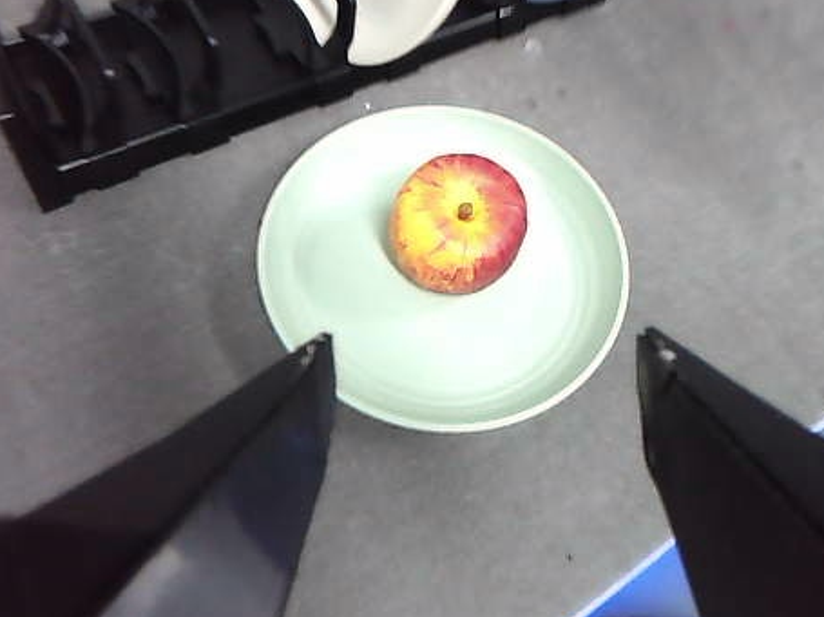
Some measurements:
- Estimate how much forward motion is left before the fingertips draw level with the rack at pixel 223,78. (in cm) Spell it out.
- Thirty-four centimetres.
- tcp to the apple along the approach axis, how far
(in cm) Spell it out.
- Twenty-six centimetres.
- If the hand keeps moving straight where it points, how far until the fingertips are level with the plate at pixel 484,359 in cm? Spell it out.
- Twenty-six centimetres.
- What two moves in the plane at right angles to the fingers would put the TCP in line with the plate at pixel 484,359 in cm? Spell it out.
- Zero centimetres to the left, then sixteen centimetres down.
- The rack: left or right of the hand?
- Left.
